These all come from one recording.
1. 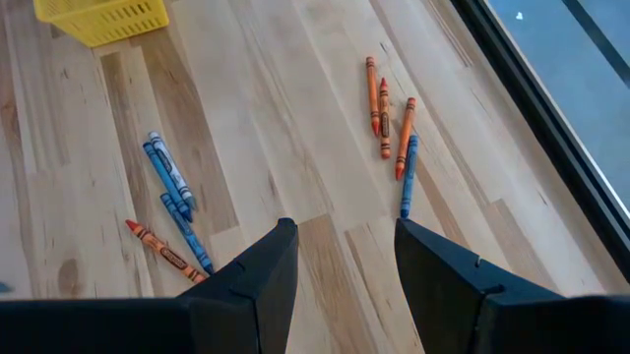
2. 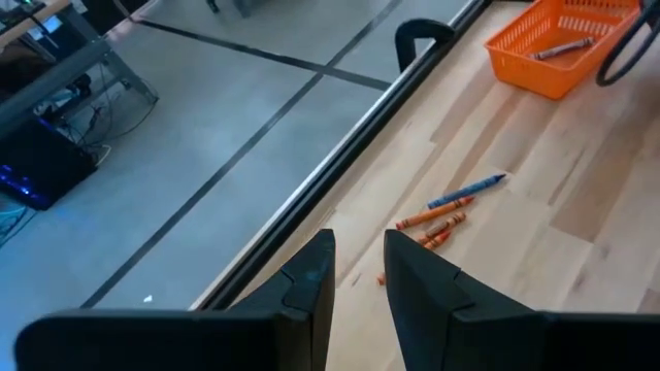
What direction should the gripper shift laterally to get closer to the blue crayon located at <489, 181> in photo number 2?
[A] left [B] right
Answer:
[B] right
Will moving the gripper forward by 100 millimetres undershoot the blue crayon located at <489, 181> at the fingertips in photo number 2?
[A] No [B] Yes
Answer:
[B] Yes
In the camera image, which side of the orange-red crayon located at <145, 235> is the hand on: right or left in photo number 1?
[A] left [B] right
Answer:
[B] right
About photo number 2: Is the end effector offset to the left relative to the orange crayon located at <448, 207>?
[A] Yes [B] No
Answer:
[A] Yes
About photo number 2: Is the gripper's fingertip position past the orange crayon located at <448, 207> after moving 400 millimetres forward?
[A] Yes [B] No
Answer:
[A] Yes
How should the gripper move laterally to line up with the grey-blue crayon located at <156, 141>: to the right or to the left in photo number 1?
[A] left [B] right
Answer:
[A] left
